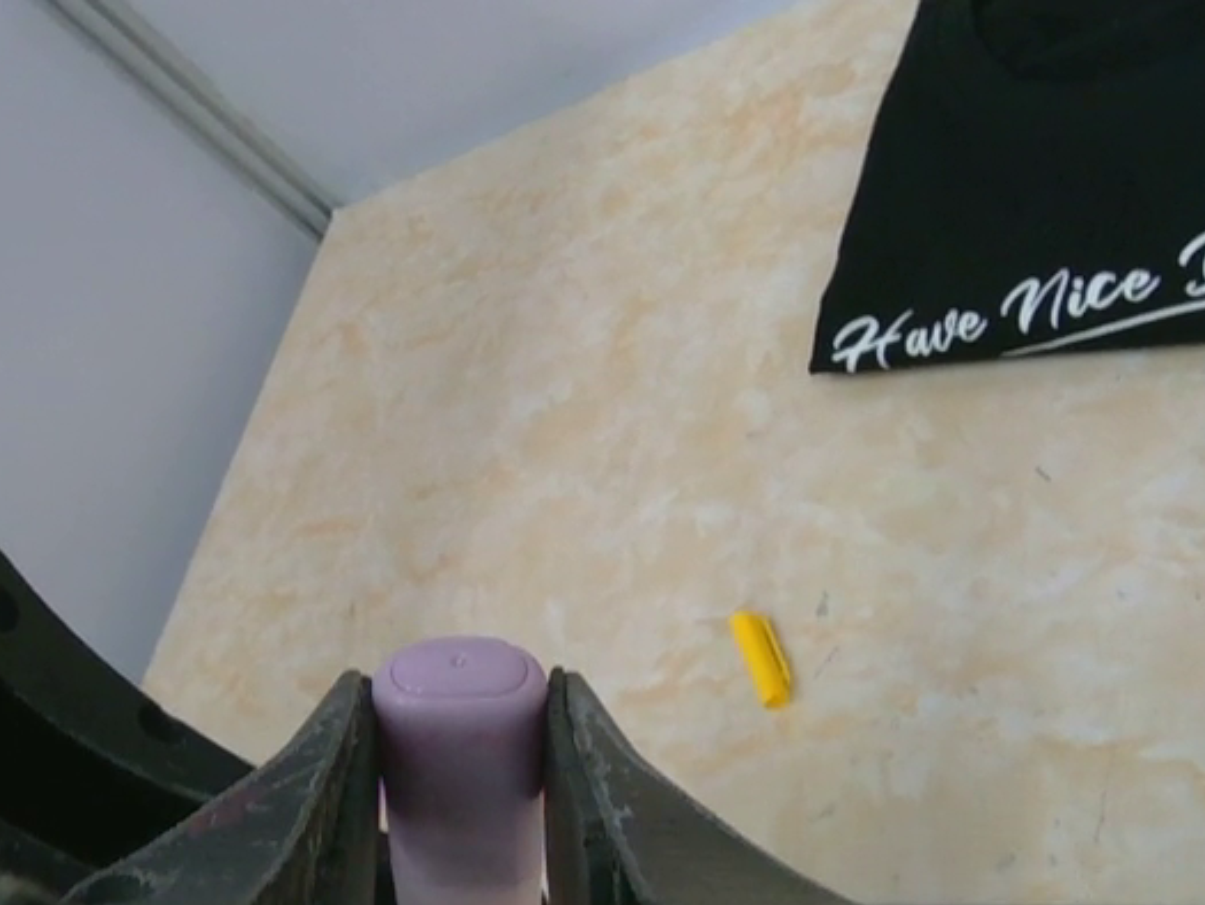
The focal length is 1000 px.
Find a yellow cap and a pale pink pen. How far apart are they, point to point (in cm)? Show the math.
Yellow cap: pixel (756, 637), depth: about 39.3 cm
Pale pink pen: pixel (457, 687), depth: about 12.9 cm
Difference in the image plane: about 10.9 cm
Depth difference = 39.3 - 12.9 = 26.4 cm
Total distance = sqrt(difference in the image plane^2 + depth difference^2) = sqrt(10.9^2 + 26.4^2) = 28.6 cm
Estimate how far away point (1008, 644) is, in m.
0.338
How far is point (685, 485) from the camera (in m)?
0.465
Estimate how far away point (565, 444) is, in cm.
53.3
